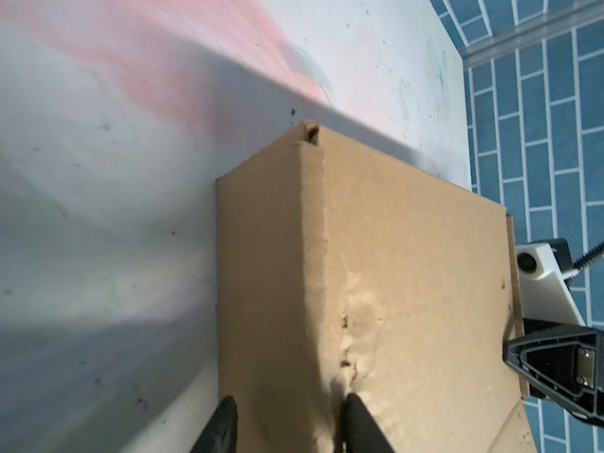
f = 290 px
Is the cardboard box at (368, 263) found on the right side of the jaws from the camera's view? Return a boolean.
True

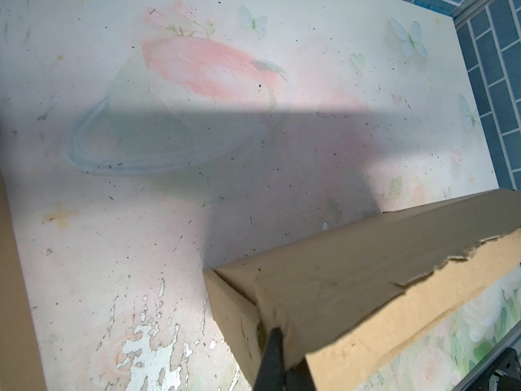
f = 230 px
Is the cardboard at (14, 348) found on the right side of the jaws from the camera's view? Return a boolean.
False

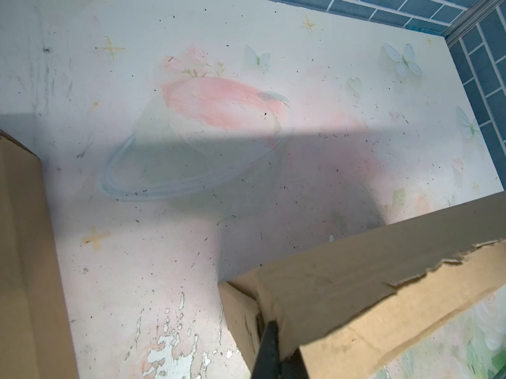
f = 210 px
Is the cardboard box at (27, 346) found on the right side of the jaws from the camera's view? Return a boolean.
False

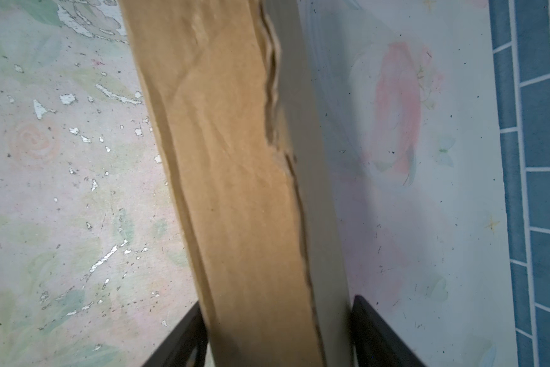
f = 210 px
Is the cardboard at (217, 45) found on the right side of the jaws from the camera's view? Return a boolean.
False

